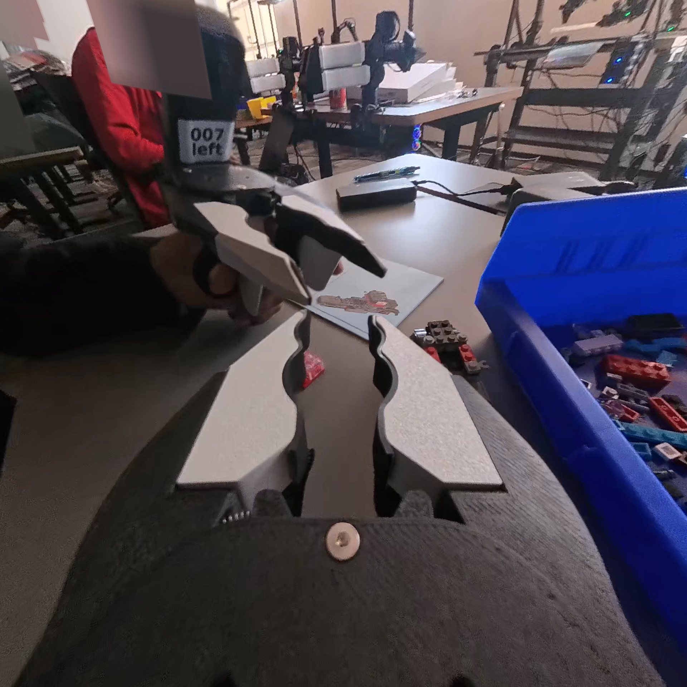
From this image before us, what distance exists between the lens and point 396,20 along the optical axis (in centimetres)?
102.8

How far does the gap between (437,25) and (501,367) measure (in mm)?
4913

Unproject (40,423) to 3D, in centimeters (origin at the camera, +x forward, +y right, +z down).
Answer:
(22.5, -23.6, 6.2)

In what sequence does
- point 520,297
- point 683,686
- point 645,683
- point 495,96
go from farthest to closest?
point 495,96 > point 520,297 > point 683,686 > point 645,683

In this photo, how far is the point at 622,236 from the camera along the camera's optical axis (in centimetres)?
20.3

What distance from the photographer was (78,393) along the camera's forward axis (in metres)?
0.244

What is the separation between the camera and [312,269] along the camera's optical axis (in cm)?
22.7

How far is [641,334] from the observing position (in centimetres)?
22.8

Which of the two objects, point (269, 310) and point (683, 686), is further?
point (269, 310)

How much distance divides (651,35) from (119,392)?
2932mm

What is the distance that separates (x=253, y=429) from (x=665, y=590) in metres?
0.156

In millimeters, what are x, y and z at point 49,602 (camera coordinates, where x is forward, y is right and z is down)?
(145, -148, 130)

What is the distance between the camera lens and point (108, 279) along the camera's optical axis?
0.862 ft

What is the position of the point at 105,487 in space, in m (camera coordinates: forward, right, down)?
(0.185, -0.153, 0.092)

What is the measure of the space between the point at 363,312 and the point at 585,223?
17.9 centimetres

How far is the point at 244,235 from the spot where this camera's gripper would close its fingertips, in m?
0.069

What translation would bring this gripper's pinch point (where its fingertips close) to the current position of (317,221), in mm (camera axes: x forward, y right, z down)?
(47, -17, -70)

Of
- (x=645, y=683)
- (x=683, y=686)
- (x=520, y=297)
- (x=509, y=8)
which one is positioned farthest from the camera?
(x=509, y=8)

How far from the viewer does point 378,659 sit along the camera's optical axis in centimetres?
3.9

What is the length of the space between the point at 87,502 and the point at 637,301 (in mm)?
424

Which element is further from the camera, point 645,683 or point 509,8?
point 509,8

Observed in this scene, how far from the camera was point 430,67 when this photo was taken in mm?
1333

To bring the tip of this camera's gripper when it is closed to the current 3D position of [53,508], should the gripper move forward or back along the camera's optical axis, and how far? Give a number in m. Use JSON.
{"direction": "forward", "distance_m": 0.025}

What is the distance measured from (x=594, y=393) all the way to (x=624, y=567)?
0.341 feet

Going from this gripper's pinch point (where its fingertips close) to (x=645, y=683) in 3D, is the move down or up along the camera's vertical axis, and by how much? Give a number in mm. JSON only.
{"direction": "down", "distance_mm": 62}

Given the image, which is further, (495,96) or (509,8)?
(509,8)

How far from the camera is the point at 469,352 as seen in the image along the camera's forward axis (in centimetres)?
19.9
